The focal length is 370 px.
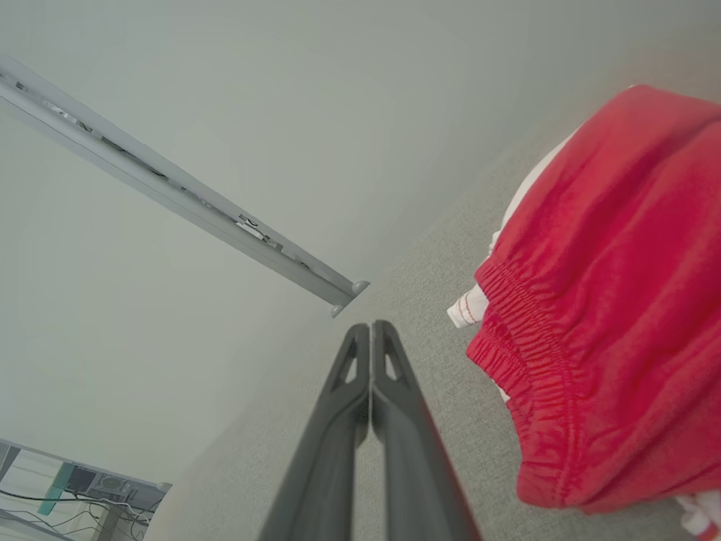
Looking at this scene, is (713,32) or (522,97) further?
(522,97)

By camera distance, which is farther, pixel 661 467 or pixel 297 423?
pixel 297 423

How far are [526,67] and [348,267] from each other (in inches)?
17.69

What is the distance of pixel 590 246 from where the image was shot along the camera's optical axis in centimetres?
15.3

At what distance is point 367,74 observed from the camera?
572 millimetres

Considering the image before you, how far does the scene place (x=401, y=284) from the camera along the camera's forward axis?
1.259ft

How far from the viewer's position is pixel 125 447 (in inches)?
41.75

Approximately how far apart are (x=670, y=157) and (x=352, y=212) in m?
0.571

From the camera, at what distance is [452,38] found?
1.802 ft

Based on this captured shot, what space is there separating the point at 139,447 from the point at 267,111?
104.0 cm

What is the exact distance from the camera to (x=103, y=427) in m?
1.004

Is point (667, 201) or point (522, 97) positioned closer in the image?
point (667, 201)

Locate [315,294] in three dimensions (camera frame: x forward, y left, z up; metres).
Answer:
(0.787, 0.098, -0.051)

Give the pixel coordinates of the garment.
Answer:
(669, 300)

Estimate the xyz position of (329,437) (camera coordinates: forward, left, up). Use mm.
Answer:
(67, 6, -31)

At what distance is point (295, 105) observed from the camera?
0.595 meters

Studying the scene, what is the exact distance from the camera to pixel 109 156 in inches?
24.62

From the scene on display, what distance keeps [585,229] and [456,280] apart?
15.9 centimetres
